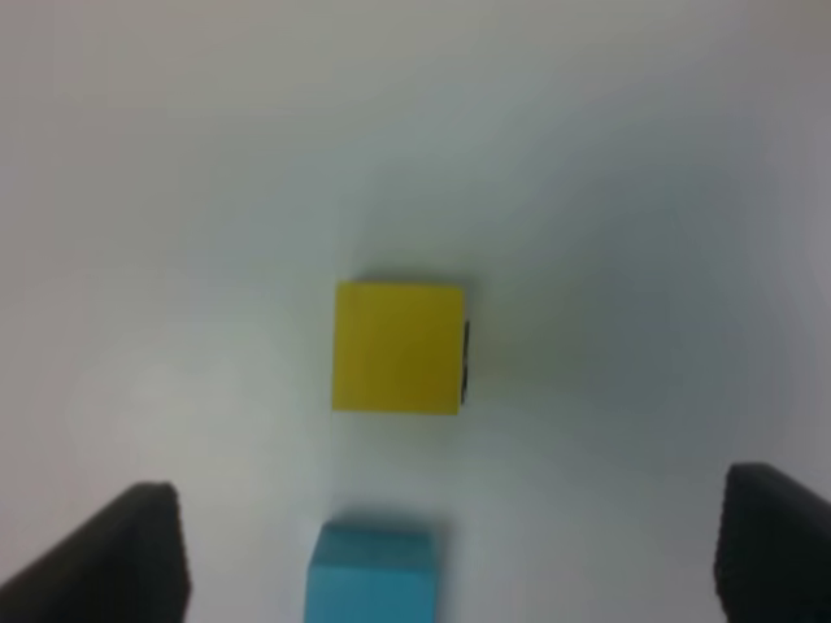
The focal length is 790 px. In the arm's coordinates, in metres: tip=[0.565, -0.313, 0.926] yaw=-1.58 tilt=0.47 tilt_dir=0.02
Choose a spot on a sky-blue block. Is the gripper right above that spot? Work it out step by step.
Sky-blue block: at (370, 576)
Where the gripper would land: (415, 428)
Error right in the picture ≈ -0.015 m
Error up in the picture ≈ -0.043 m
Picture right, in the arm's axes = (cos(yaw), sin(yaw)) = (cos(-1.58), sin(-1.58)) = (-0.009, -1.000)
Picture up, in the arm's axes = (-sin(yaw), cos(yaw)) = (1.000, -0.009)
Move = error right × picture right + error up × picture up = -0.015 × (-0.009, -1.000) + (-0.043) × (1.000, -0.009) = (-0.043, 0.015) m
Target = tip + move = (0.565, -0.313) + (-0.043, 0.015) = (0.522, -0.298) m
Length of the move = √((-0.043)² + 0.015²) = 0.046 m
Lined up (within 0.02 m)? 0.046 ≥ 0.02, so no
